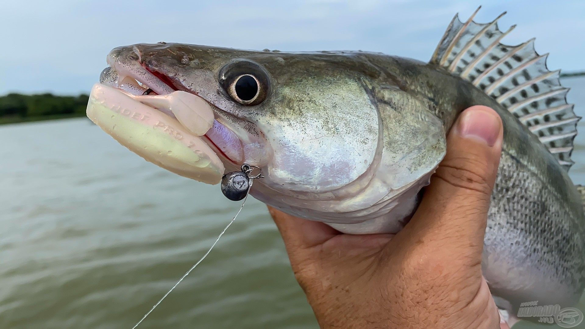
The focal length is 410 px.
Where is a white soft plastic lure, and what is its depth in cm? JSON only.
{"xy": [160, 129], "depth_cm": 17.6}
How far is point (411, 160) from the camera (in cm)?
22.6
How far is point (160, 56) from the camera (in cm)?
19.2
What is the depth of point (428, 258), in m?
0.23
